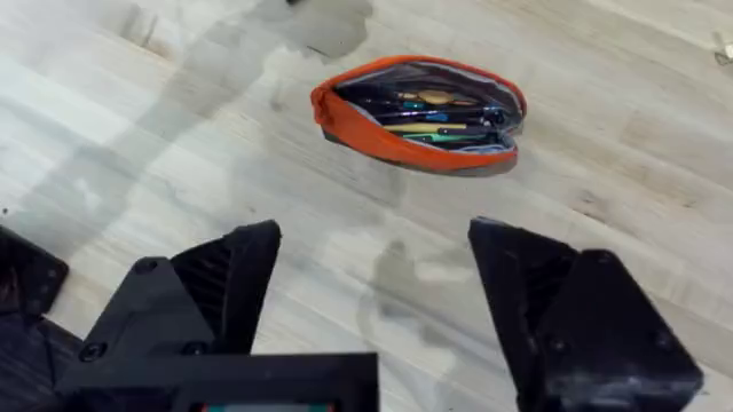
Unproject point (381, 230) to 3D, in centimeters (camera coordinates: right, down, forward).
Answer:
(1.2, 3.6, 48.9)

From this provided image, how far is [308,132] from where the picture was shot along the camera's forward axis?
0.509 metres

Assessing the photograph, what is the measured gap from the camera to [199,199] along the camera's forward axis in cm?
51.7

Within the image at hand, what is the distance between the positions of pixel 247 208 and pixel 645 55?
1.619ft

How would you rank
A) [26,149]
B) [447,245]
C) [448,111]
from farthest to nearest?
1. [26,149]
2. [447,245]
3. [448,111]

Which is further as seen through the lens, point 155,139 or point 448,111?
point 155,139

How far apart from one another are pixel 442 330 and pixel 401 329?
0.152 ft

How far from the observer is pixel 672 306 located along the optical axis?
448 millimetres

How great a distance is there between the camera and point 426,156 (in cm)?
42.1

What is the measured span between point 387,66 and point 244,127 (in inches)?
8.15

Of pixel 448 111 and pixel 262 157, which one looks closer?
pixel 448 111

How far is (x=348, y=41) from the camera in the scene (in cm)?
51.2

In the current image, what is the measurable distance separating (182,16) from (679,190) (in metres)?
0.629

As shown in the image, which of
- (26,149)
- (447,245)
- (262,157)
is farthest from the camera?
(26,149)

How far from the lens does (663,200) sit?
18.04 inches

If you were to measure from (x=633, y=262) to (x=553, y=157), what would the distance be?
0.143m

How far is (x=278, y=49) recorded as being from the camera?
522mm

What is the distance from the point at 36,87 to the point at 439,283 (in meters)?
0.580

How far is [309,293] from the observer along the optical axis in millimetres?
493

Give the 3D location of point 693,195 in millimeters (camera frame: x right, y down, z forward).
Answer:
(350, -6, 456)

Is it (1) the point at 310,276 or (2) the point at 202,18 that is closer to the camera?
(1) the point at 310,276

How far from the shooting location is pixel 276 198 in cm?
50.6

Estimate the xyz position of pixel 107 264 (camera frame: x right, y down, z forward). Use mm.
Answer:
(-331, 81, 523)
